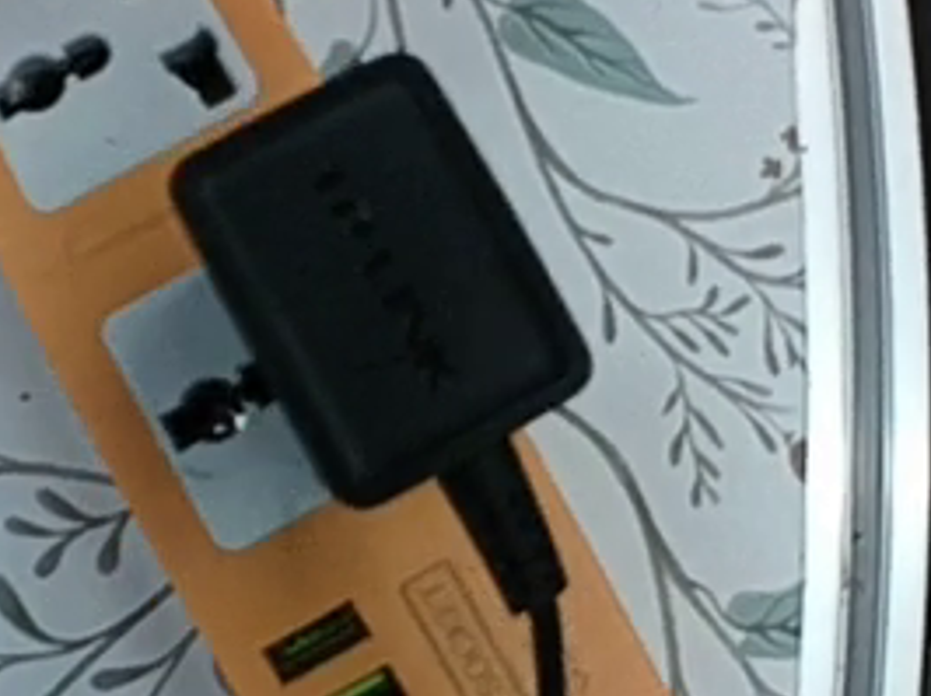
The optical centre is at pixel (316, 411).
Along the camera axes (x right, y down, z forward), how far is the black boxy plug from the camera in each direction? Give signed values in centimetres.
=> (0.5, -1.2, 10.2)
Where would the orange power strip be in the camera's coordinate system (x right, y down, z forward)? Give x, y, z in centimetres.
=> (0.7, 3.0, 14.8)
